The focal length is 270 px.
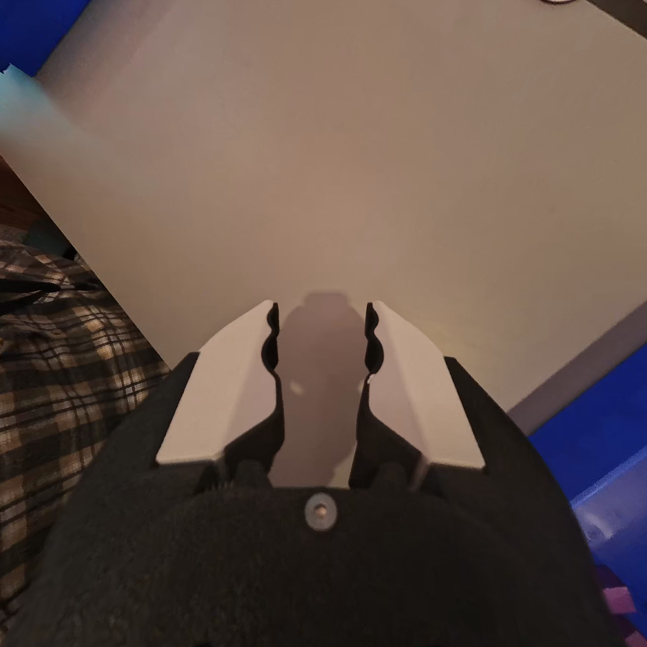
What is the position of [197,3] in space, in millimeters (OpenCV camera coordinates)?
(-161, -407, 346)

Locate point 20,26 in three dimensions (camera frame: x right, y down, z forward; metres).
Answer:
(-0.391, -0.384, 0.351)

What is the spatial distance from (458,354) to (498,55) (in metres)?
0.305

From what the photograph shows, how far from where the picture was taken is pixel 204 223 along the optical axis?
33.4cm

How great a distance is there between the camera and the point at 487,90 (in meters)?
0.275

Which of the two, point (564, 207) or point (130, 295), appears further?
point (130, 295)

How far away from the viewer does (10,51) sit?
1.184 feet

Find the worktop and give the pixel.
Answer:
[350, 157]

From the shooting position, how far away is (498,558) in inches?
1.73

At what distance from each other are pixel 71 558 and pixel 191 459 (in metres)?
0.022

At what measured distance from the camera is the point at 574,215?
25.6cm

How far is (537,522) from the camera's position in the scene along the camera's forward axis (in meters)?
0.052

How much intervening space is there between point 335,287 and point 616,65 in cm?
33.3

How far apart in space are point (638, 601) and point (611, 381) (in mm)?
192

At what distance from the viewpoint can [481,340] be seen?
0.882 feet

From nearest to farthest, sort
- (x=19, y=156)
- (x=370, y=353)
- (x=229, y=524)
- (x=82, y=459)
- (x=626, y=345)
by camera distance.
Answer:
1. (x=229, y=524)
2. (x=370, y=353)
3. (x=626, y=345)
4. (x=82, y=459)
5. (x=19, y=156)

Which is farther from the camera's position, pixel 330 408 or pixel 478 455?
pixel 330 408

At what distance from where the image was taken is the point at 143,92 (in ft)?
1.172
